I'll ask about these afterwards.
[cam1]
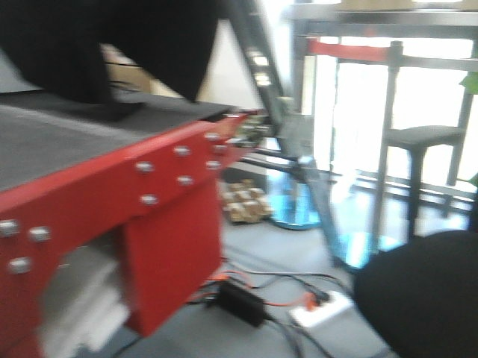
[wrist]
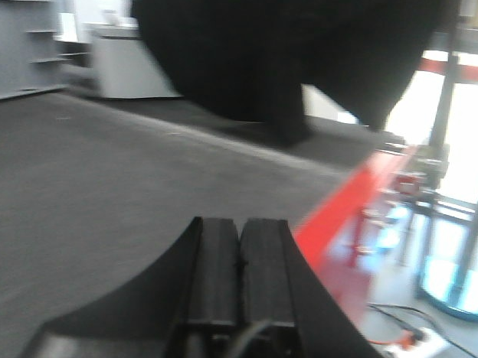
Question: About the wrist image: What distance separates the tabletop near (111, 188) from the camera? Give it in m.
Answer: 0.485

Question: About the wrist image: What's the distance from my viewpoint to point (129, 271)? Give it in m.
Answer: 0.336

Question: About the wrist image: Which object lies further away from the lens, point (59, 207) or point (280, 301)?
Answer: point (59, 207)

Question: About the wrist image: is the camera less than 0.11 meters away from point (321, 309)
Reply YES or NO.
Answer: YES

